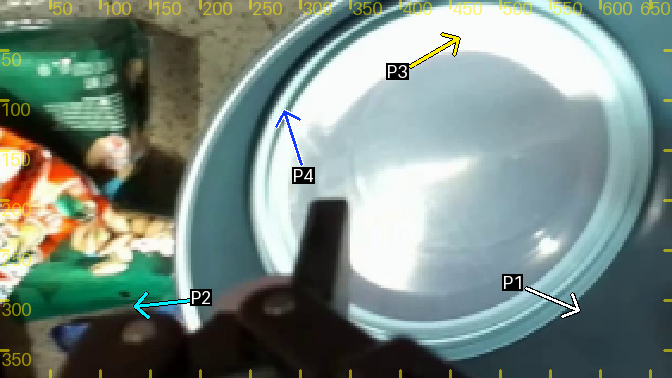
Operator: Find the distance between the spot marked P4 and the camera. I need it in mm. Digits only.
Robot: 373
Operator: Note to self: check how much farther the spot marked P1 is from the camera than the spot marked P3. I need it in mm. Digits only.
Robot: 74
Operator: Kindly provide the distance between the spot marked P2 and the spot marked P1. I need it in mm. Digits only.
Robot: 263
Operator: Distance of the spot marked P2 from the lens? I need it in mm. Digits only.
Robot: 485
